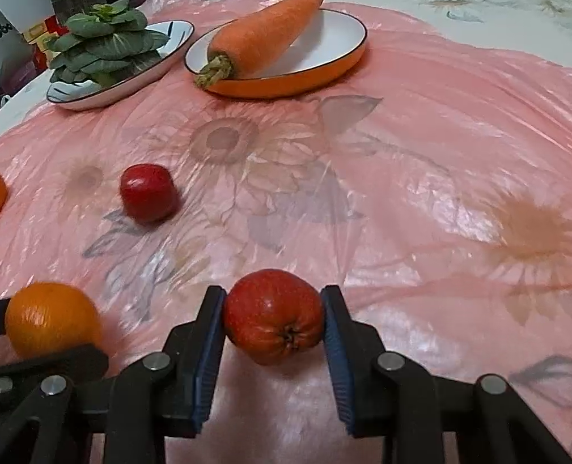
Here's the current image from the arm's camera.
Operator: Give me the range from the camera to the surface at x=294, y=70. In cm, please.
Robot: 26.1 cm.
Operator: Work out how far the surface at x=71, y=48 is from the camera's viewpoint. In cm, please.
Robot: 26.4 cm.
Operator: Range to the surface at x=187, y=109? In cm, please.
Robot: 25.8 cm.
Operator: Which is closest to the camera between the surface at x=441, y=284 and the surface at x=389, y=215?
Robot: The surface at x=441, y=284.
